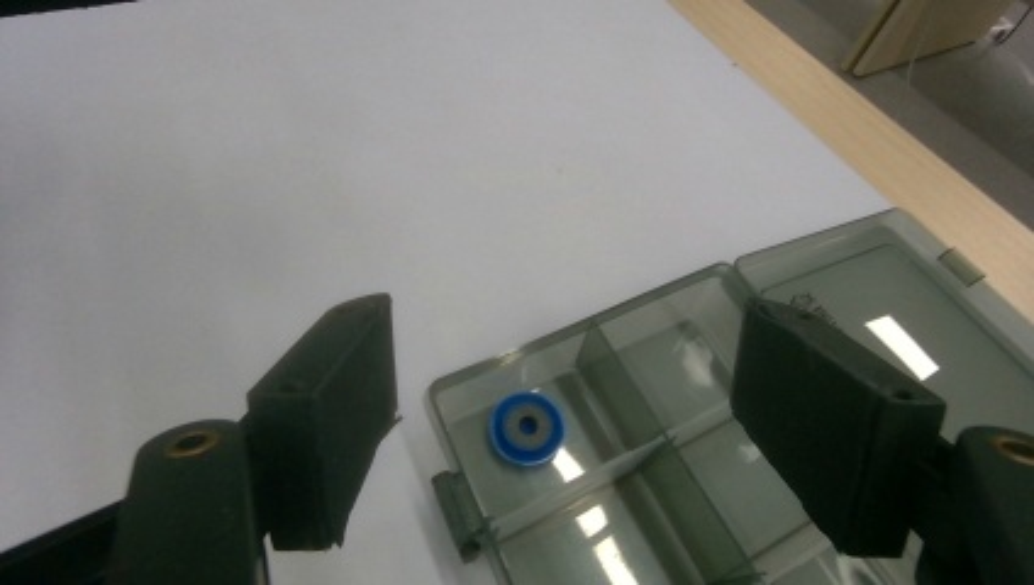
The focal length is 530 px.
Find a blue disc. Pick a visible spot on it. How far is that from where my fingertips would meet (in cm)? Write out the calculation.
Where the fingertips would meet: at (557, 323), depth ≈ 11.2 cm
Blue disc: at (525, 422), depth ≈ 20.9 cm
Ahead = object depth - fingertip depth = 20.9 - 11.2 = 9.7 cm
Right of the fingertips ≈ -0.5 cm
Down from the fingertips ≈ 4.5 cm
Straight-line distance = sqrt(ahead^2 + right^2 + down^2) = sqrt(9.7^2 + (-0.5)^2 + 4.5^2) = 10.7 cm
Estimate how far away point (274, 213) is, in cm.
26.2
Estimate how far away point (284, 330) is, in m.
0.227
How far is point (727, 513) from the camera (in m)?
0.201
